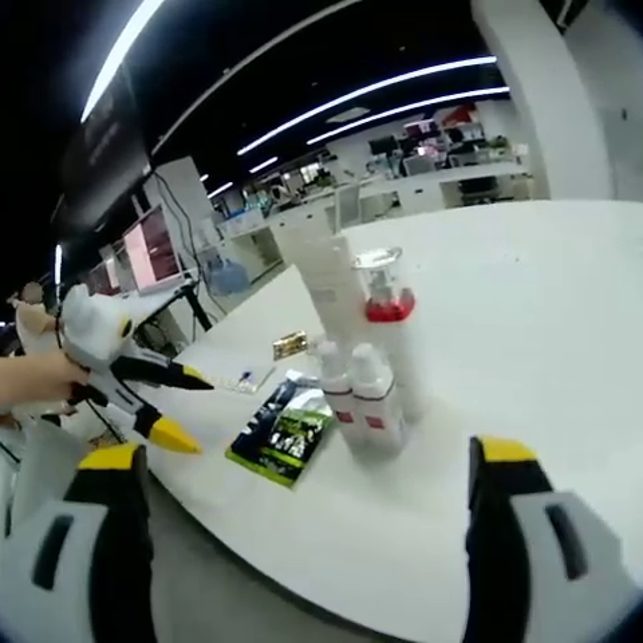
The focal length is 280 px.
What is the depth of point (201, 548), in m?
0.20
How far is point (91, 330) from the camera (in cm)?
21.4
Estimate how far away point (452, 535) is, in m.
0.14
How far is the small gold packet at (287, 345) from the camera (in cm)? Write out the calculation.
Real span ≈ 6.2 cm
Endpoints: (274, 350), (307, 339)
Span in pixels = sqrt((307 - 274)^2 + (350 - 339)^2) = 35 px
Distance from the camera = focal length * real span / span in pixels = 280 * 6.2 / 35 = 49.6 cm
